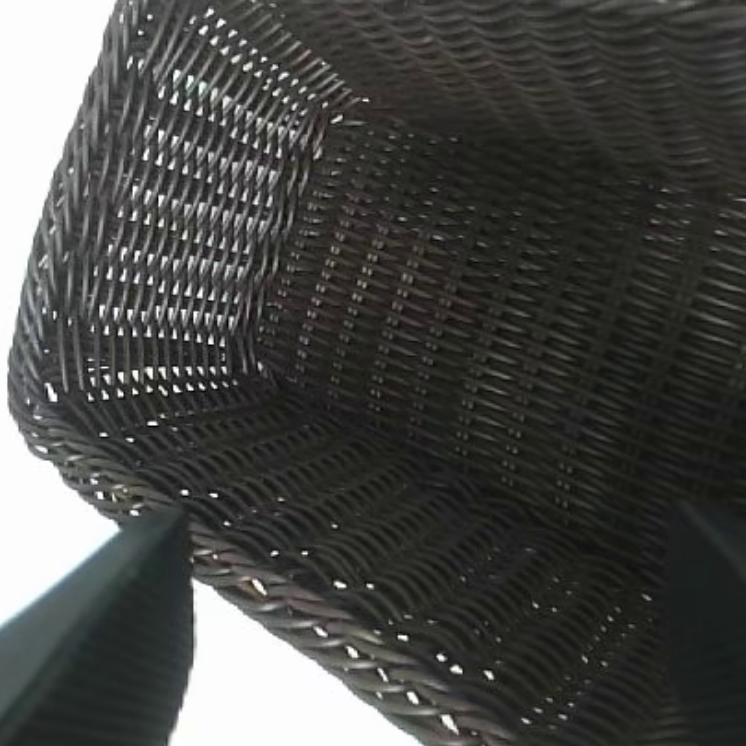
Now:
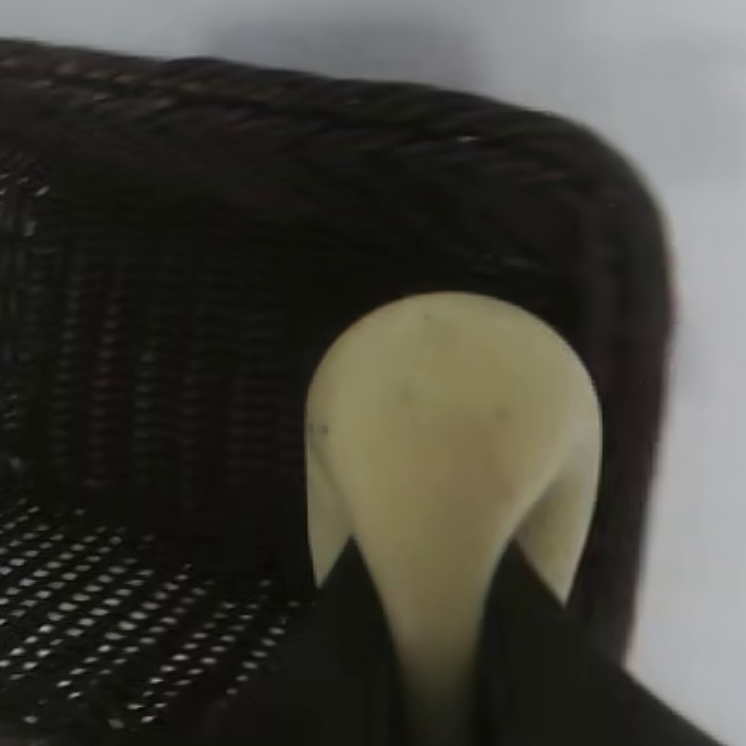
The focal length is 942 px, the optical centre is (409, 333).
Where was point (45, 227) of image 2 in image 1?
[333, 151]
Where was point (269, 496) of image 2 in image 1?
[504, 433]
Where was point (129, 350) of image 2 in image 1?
[391, 275]
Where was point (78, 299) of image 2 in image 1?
[352, 222]
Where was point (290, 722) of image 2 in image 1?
on the gripper
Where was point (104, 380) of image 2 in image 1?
[361, 300]
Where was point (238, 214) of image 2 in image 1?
[524, 159]
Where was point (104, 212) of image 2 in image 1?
[392, 145]
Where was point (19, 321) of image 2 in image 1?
[293, 235]
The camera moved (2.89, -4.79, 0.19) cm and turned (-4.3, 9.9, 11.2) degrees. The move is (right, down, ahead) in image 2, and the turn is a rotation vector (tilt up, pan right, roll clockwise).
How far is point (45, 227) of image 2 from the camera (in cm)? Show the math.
Same point in image 1: (333, 151)
Lens distortion: small
Corrected for the turn = (333, 151) rotated by (4.3, -9.9, -11.2) degrees = (120, 105)
Disparity in y = 105 - 227 = -122 px
Pixels from centre = 105 - 333 = -228 px
Depth = (focal length * move down - pixels from centre * move ahead) / disparity = (942 * (-4.79) - (-228) * 0.19) / (-122) = (-4512.18 - (-43.32)) / (-122) = -4468.86 / (-122) = 36.6 cm
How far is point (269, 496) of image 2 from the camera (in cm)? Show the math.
Same point in image 1: (504, 433)
Lens distortion: small
Corrected for the turn = (504, 433) rotated by (4.3, -9.9, -11.2) degrees = (352, 358)
Disparity in y = 358 - 496 = -138 px
Pixels from centre = 358 - 333 = 25 px
Depth = (focal length * move down - pixels from centre * move ahead) / disparity = (942 * (-4.79) - 25 * 0.19) / (-138) = (-4512.18 - 4.75) / (-138) = -4516.93 / (-138) = 32.7 cm
